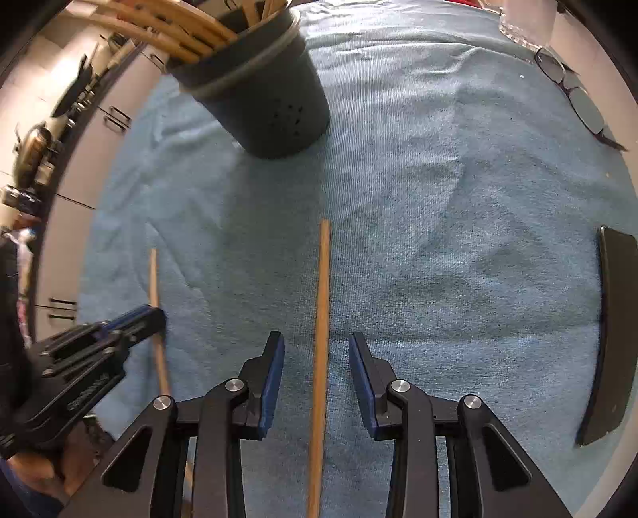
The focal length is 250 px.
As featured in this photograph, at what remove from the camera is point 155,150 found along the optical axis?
0.22 meters

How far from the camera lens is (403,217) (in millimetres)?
131

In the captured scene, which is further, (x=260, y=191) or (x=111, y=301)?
(x=111, y=301)

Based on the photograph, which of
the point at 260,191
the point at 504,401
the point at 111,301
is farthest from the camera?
the point at 111,301

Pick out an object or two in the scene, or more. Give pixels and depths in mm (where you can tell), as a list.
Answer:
- black phone (614, 339)
- blue towel (459, 207): 121 mm
- dark grey perforated plastic holder (271, 112): 116 mm

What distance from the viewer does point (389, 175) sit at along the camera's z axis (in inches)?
5.38

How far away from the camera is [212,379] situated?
150 mm

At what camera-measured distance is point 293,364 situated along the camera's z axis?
136mm

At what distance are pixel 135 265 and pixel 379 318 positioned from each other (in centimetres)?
22.5

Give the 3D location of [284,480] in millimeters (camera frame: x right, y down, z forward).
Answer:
(-21, 140, 123)

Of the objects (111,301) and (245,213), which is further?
(111,301)

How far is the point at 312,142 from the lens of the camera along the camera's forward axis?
15.5 centimetres

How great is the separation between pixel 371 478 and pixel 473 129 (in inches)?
9.48

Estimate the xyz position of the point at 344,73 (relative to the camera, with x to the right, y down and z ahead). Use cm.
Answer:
(2.6, -17.7, 16.0)

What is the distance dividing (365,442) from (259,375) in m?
0.08

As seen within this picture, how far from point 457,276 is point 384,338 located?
0.05 meters

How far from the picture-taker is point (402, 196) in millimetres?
133

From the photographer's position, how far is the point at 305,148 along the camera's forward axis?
6.18 inches
